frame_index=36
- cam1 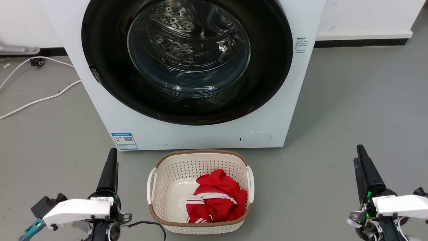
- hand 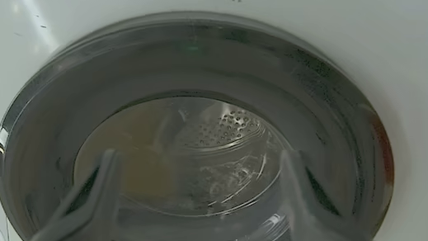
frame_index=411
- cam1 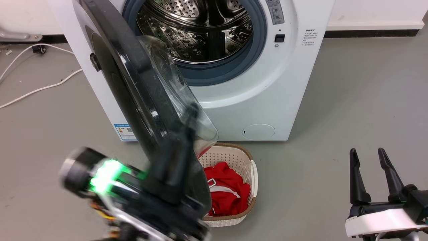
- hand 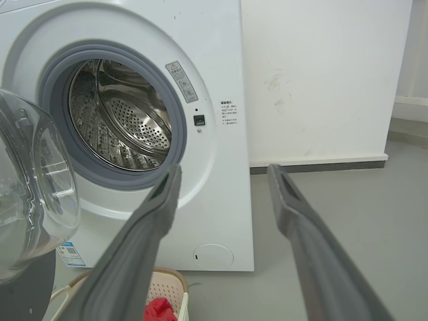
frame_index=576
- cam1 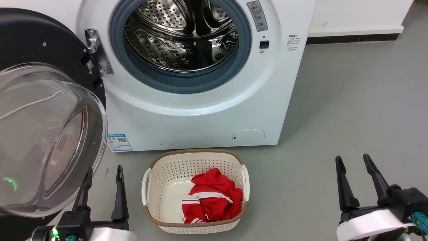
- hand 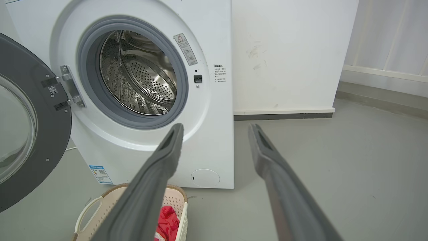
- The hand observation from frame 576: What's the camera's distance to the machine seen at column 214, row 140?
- 554 mm from the camera.
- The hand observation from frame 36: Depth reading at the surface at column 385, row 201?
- Roughly 507 mm from the viewpoint.
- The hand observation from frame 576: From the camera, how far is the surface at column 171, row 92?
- Roughly 909 mm.
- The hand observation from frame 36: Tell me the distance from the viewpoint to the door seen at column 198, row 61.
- 404 mm from the camera.
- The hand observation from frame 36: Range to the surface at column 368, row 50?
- The surface at column 368, row 50 sits about 443 mm away.
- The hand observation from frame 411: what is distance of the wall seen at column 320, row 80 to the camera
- The camera is 925 mm from the wall seen at column 320, row 80.
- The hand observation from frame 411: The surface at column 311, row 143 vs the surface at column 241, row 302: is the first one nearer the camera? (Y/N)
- N
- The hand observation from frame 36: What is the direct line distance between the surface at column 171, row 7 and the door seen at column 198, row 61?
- It's about 62 mm.
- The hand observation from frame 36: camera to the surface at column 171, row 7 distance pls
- That's 412 mm.
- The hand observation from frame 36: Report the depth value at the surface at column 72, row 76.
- Around 404 mm.
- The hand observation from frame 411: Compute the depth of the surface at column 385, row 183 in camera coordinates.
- 963 mm from the camera.
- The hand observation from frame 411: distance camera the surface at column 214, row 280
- Its depth is about 663 mm.
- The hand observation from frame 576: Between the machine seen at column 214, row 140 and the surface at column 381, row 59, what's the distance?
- Around 1639 mm.
